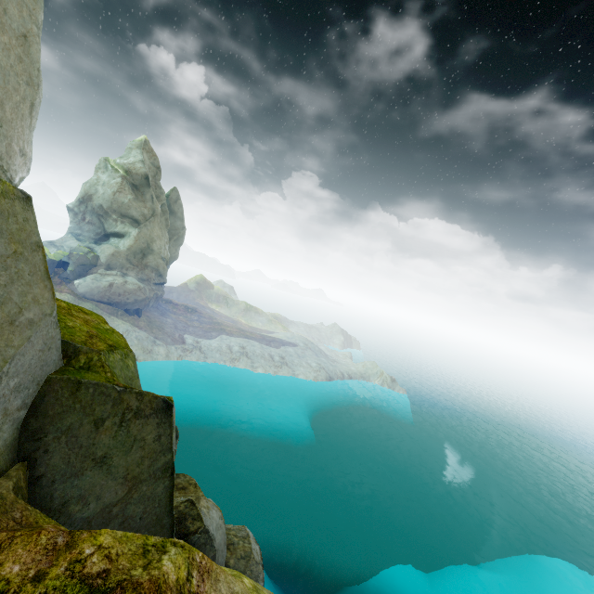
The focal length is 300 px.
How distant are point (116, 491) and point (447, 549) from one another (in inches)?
1696

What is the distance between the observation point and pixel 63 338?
856 centimetres

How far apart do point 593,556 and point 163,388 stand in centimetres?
6443

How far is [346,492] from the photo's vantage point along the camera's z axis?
39.8 meters

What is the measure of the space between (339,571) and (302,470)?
10.4 meters

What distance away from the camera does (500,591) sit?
67.6ft

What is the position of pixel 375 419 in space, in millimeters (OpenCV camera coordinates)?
(15555, 24391, 58906)

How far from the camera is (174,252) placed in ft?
214

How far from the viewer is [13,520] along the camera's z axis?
5633mm

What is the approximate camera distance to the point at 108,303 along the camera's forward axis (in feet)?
138

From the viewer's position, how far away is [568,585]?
22.1 meters

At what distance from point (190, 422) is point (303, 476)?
15.5 meters

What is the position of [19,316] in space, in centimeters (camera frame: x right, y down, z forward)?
(-617, 44, 661)

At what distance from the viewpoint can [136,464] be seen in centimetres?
828

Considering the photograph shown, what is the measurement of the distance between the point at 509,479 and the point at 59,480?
253 feet

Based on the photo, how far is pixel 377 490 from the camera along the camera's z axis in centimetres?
4244

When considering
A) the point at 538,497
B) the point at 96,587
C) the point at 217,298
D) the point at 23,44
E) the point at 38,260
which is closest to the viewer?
the point at 96,587

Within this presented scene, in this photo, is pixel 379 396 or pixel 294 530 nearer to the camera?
pixel 294 530

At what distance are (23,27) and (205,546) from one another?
19161mm

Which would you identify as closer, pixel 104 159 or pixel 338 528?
pixel 338 528

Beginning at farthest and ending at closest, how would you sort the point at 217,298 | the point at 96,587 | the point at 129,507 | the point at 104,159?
the point at 217,298 > the point at 104,159 > the point at 129,507 > the point at 96,587

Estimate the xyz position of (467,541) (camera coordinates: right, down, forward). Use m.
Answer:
(21.43, 30.78, 37.38)

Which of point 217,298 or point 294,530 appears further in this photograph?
point 217,298
